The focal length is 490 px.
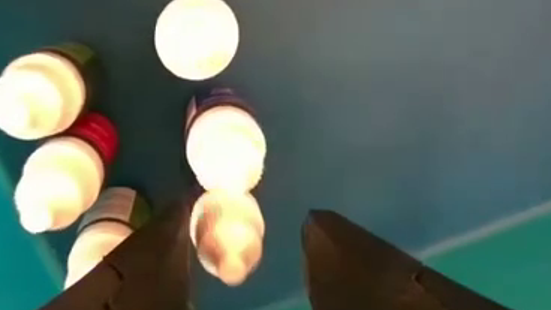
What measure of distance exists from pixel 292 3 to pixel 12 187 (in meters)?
0.097

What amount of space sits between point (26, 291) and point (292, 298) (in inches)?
3.39

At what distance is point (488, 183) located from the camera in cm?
16.0

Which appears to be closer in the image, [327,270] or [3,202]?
[327,270]

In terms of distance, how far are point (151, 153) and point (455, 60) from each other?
91 mm

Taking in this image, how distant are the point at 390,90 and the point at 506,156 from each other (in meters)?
0.044

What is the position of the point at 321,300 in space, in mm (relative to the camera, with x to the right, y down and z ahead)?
(8, 27, 93)

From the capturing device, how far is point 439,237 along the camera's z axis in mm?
164

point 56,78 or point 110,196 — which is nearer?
point 56,78

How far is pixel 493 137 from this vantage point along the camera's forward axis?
155 millimetres

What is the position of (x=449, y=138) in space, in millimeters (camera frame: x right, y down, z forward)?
(51, -5, 153)

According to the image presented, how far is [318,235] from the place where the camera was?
0.093 metres

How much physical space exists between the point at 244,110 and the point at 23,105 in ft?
0.162

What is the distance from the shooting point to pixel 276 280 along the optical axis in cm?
16.0

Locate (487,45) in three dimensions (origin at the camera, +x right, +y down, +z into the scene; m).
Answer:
(0.059, -0.031, 0.146)

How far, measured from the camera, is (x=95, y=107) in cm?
13.2

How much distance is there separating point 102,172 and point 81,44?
0.129 ft

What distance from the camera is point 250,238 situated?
9.9 cm

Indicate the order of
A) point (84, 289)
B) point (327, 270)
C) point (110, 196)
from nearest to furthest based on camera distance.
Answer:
point (84, 289) → point (327, 270) → point (110, 196)

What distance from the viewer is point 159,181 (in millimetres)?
142

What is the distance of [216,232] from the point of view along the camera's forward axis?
9.8 cm

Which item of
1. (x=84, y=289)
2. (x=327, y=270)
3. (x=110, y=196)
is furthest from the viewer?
(x=110, y=196)

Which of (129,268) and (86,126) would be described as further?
(86,126)
